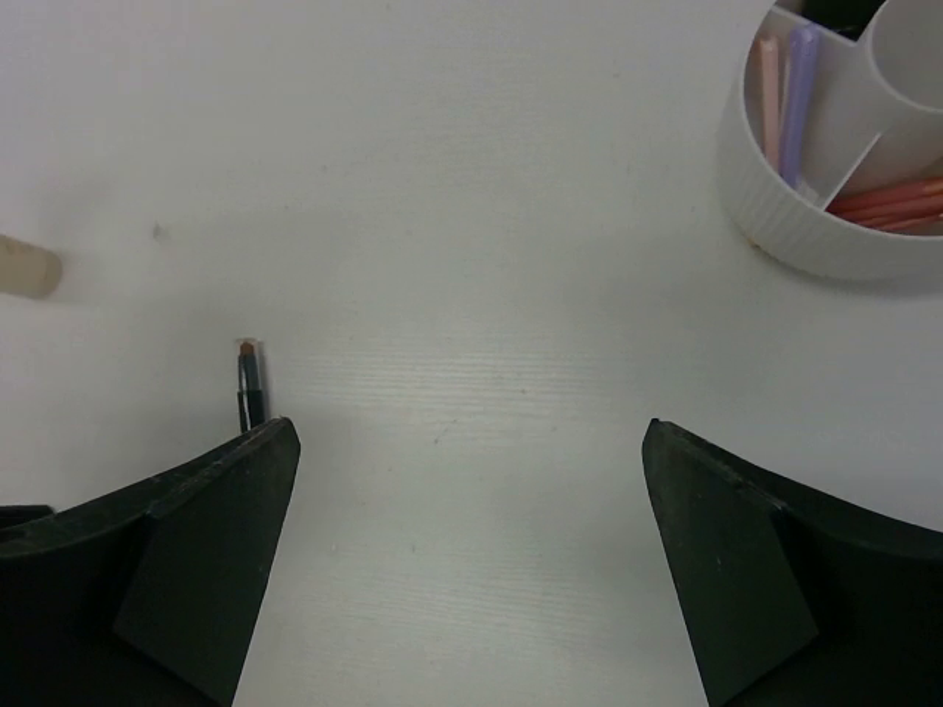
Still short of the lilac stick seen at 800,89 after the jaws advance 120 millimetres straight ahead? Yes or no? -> Yes
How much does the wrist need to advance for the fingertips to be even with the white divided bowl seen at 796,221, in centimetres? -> 14.0 centimetres
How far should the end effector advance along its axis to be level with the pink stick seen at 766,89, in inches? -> 7.7 inches
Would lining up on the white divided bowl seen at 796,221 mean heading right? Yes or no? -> Yes
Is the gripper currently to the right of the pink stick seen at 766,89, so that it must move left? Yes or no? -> No
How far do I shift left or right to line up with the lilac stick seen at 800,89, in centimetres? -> 15.5 centimetres to the right
